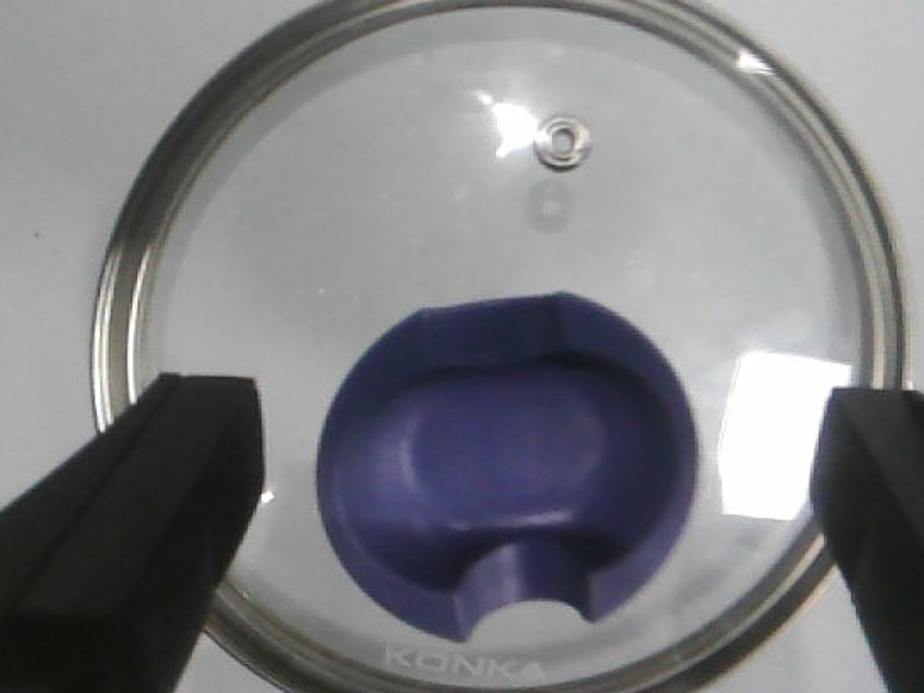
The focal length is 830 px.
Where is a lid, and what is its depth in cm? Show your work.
Location: (505, 219)
Edge pixels: (94, 325), (904, 325)
Apparent span = 904 - 94 = 810 px
Actual span ≈ 17.9 cm
Depth = focal length · actual span / apparent span = 830 · 17.9 / 810 = 18.3 cm
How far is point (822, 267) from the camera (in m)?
0.189
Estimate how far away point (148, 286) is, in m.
0.183
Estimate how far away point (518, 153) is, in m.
0.182
